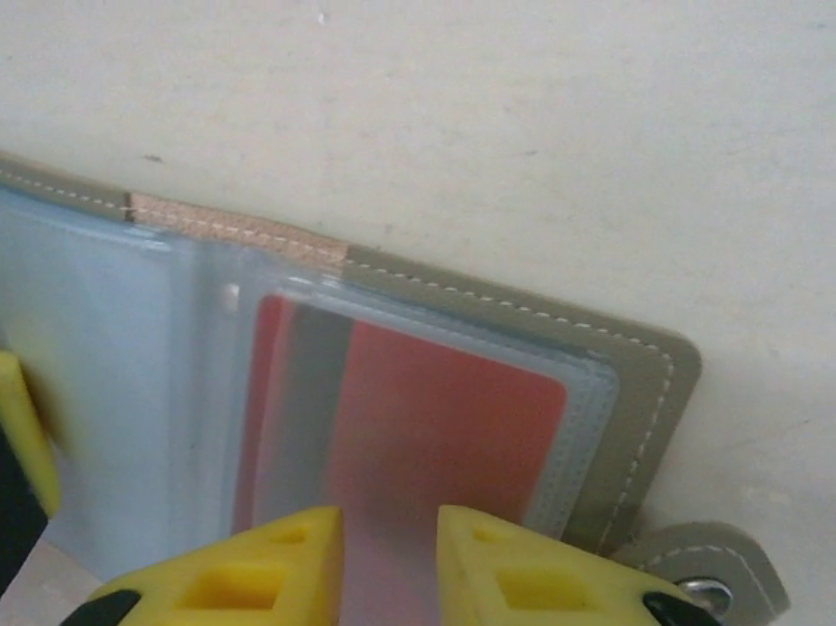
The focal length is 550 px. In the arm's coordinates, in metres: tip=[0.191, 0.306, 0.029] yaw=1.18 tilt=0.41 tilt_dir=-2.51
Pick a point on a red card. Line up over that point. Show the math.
Red card: at (457, 407)
Spot straight below the gripper: (410, 502)
Gap right in the image ≈ 0.009 m
Gap up in the image ≈ 0.021 m
Image right, in the arm's axes = (cos(yaw), sin(yaw)) = (cos(1.18), sin(1.18)) = (0.381, 0.925)
Image up, in the arm's axes = (-sin(yaw), cos(yaw)) = (-0.925, 0.381)
Move = gap right × image right + gap up × image up = 0.009 × (0.381, 0.925) + 0.021 × (-0.925, 0.381) = (-0.016, 0.016) m
Goal = tip + move = (0.191, 0.306) + (-0.016, 0.016) = (0.175, 0.322) m
Distance to move = √((-0.016)² + 0.016²) = 0.023 m
Lined up to begin with (within 0.02 m)? 0.023 ≥ 0.02, so no
